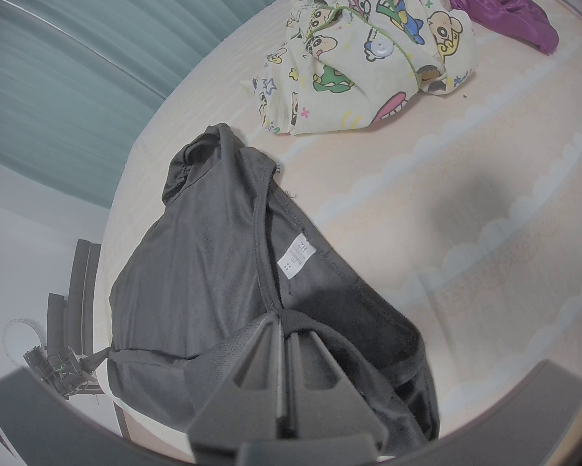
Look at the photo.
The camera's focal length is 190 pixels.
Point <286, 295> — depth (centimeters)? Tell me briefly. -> The distance between the lens and point <286, 295> is 14.3 cm.
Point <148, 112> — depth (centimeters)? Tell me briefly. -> The distance between the lens and point <148, 112> is 108.7 cm.
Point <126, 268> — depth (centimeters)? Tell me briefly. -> The distance between the lens and point <126, 268> is 33.0 cm.
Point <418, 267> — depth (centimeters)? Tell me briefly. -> The distance between the lens and point <418, 267> is 10.5 cm.
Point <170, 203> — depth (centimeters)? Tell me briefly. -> The distance between the lens and point <170, 203> is 27.1 cm.
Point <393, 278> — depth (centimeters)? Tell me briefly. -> The distance between the lens and point <393, 278> is 11.1 cm.
